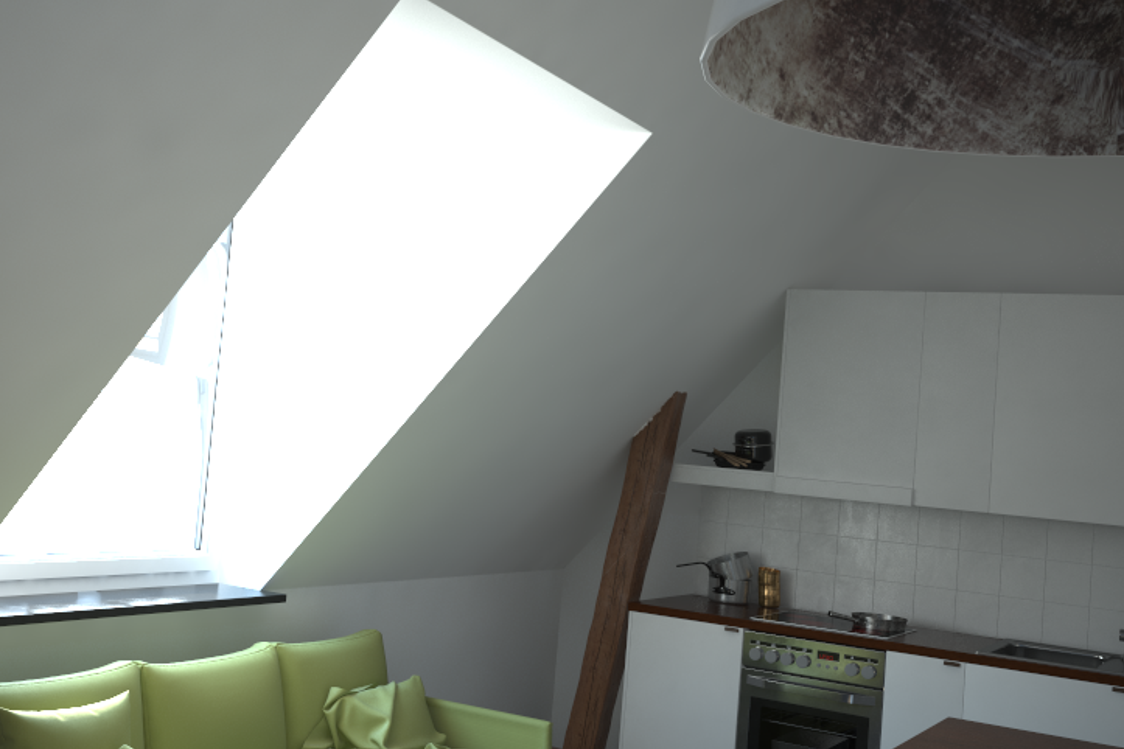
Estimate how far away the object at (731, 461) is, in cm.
642.2
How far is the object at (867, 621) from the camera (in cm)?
593.4
